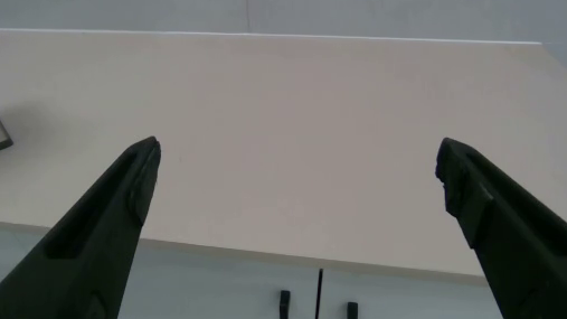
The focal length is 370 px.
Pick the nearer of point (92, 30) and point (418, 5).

Point (418, 5)

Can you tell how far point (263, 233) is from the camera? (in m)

0.366 m

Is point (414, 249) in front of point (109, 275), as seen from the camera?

Nope

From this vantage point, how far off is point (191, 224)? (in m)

0.374 m

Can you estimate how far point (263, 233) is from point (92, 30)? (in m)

0.722 m

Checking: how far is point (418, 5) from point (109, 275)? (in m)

0.740 m

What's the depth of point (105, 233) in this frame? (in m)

0.081 m

